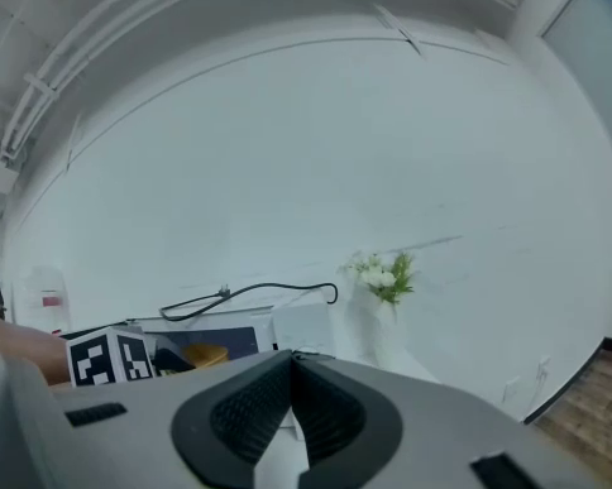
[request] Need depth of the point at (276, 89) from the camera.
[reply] 0.75 m.
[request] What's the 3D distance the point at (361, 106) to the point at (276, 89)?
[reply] 0.39 m.
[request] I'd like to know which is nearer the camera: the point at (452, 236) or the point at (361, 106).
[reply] The point at (452, 236).
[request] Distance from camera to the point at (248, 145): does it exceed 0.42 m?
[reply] Yes.
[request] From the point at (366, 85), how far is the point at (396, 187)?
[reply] 0.53 m.
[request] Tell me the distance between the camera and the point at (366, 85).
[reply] 0.72 m.
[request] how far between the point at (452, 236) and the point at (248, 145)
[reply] 0.84 m.
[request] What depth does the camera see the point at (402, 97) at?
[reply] 0.70 m.
